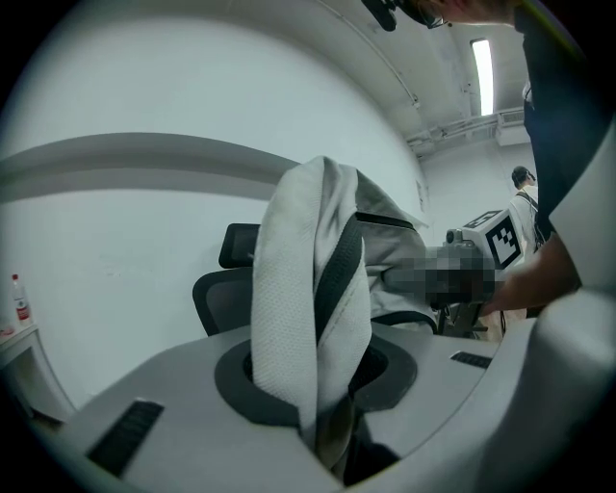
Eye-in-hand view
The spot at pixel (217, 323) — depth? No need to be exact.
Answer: 16 inches.
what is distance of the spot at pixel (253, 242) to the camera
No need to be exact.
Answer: 22 inches.
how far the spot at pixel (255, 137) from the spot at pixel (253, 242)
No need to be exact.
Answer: 17 inches.
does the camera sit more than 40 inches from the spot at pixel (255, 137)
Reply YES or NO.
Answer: NO.
